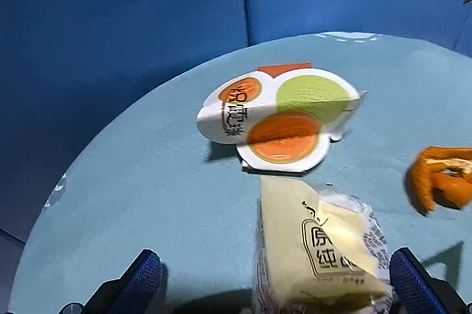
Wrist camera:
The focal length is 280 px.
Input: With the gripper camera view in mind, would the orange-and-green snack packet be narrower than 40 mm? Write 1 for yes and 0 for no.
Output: 0
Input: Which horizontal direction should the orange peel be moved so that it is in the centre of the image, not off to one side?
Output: left
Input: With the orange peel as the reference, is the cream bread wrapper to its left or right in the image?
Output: left
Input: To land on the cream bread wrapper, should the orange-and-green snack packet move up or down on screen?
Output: down
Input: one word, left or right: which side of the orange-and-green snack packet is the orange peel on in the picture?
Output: right
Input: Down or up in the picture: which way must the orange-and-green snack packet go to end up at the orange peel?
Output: down
